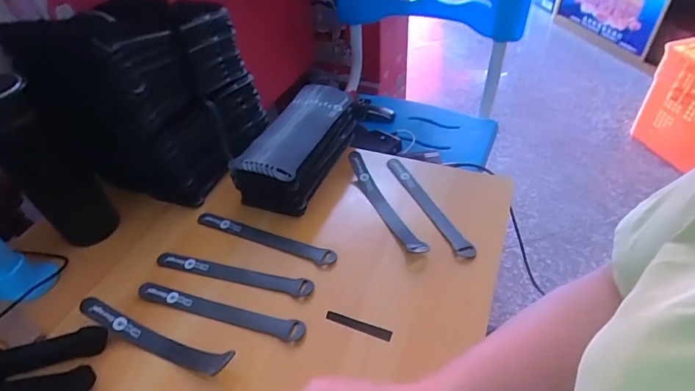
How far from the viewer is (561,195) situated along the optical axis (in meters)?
1.470

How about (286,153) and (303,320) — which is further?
(286,153)

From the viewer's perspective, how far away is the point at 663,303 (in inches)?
8.48

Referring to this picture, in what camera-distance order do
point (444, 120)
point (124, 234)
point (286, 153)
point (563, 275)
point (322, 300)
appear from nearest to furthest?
point (322, 300) < point (286, 153) < point (124, 234) < point (444, 120) < point (563, 275)

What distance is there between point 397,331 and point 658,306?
0.249 metres

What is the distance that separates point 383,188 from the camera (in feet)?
1.876

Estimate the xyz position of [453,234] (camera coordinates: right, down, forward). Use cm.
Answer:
(13.1, 4.9, 51.3)

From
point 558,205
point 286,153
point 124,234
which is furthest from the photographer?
point 558,205

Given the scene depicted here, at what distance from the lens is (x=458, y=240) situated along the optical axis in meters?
0.504

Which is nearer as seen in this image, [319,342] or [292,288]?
[319,342]

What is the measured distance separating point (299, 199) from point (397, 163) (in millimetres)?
166

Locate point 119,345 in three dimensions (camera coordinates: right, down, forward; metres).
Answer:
(-0.240, 0.157, 0.437)

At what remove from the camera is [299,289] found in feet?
1.527

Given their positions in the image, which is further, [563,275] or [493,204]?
[563,275]

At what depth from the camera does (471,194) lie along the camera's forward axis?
57.1cm

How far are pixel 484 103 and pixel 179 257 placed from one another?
0.760 m

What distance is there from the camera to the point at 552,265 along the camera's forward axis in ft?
3.756

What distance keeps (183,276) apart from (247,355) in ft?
0.474

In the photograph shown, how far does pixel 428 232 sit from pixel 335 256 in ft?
0.398

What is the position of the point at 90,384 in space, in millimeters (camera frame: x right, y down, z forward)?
(-251, 184, 405)

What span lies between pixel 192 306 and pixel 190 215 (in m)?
0.166

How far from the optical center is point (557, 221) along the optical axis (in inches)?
51.81

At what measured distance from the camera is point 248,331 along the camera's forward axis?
1.425 feet
